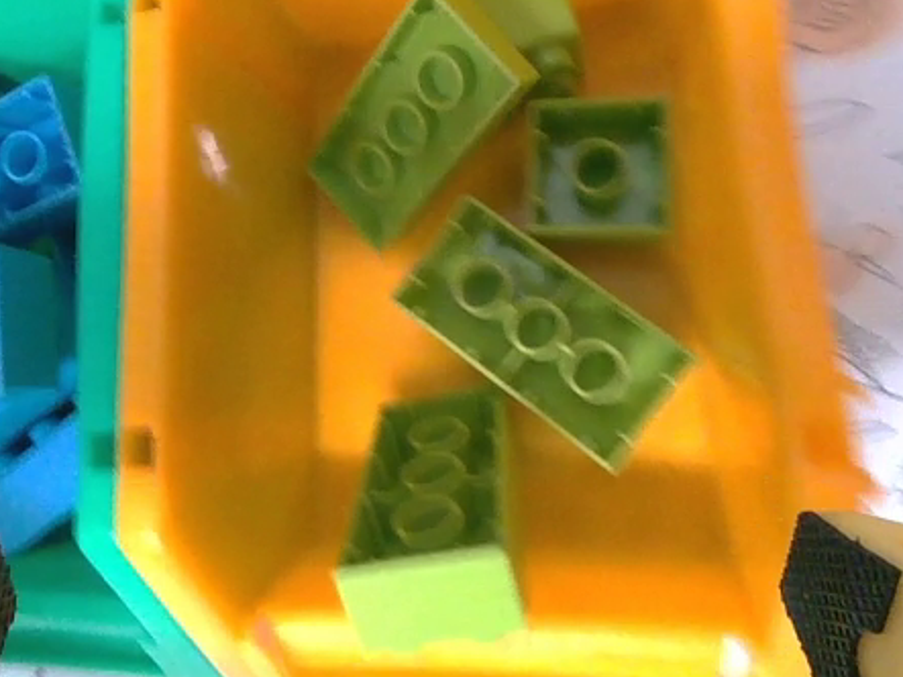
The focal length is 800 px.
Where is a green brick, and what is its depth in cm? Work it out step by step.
Location: (541, 331)
Opposite edges: (434, 249), (652, 413)
Size in the image = √((652 − 434)² + (413 − 249)²) = 273 px
Real size ≈ 6.2 cm
Depth = focal length × real size ÷ size in the image = 800 × 6.2 ÷ 273 = 18.2 cm
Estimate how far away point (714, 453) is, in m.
0.183
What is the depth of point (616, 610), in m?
0.154
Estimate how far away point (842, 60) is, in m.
0.195
